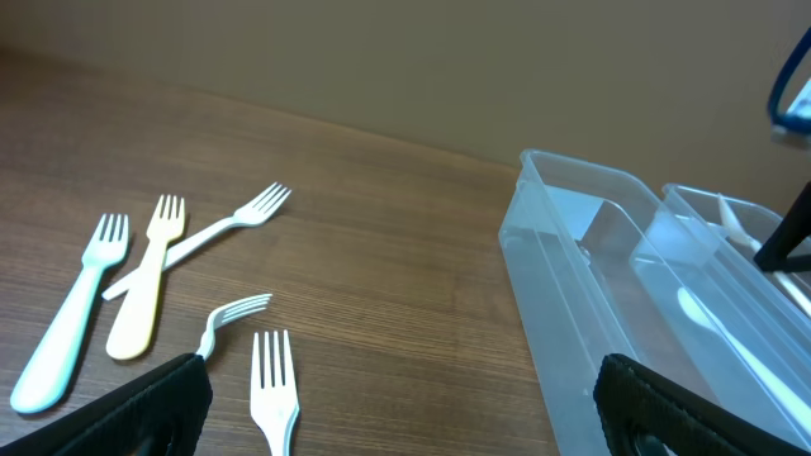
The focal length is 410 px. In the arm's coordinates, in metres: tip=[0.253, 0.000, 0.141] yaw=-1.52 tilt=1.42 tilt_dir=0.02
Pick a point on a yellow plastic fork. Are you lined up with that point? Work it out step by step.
Yellow plastic fork: at (131, 335)
Where the gripper would land if lowered vertically: below the picture
Gap right in the picture ~ -0.136 m
Gap up in the picture ~ 0.107 m
Picture right, in the arm's axes = (cos(yaw), sin(yaw)) = (cos(-1.52), sin(-1.52)) = (0.051, -0.999)
Picture up, in the arm's axes = (-sin(yaw), cos(yaw)) = (0.999, 0.051)
Move = gap right * picture right + gap up * picture up = -0.136 * (0.051, -0.999) + 0.107 * (0.999, 0.051) = (0.100, 0.141) m
New position = tip + move = (0.253, 0.000) + (0.100, 0.141) = (0.353, 0.141) m
Distance to move = sqrt(0.100**2 + 0.141**2) = 0.173 m
Lined up (within 0.02 m)? 0.173 >= 0.02, so no
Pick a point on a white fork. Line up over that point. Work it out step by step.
White fork: at (41, 386)
Where the gripper would land if lowered vertically: below the picture
Gap right in the picture ~ -0.159 m
Gap up in the picture ~ 0.067 m
Picture right, in the arm's axes = (cos(yaw), sin(yaw)) = (cos(-1.52), sin(-1.52)) = (0.051, -0.999)
Picture up, in the arm's axes = (-sin(yaw), cos(yaw)) = (0.999, 0.051)
Move = gap right * picture right + gap up * picture up = -0.159 * (0.051, -0.999) + 0.067 * (0.999, 0.051) = (0.059, 0.162) m
New position = tip + move = (0.253, 0.000) + (0.059, 0.162) = (0.312, 0.162) m
Distance to move = sqrt(0.059**2 + 0.162**2) = 0.172 m
Lined up already (within 0.02 m)? 0.172 >= 0.02, so no
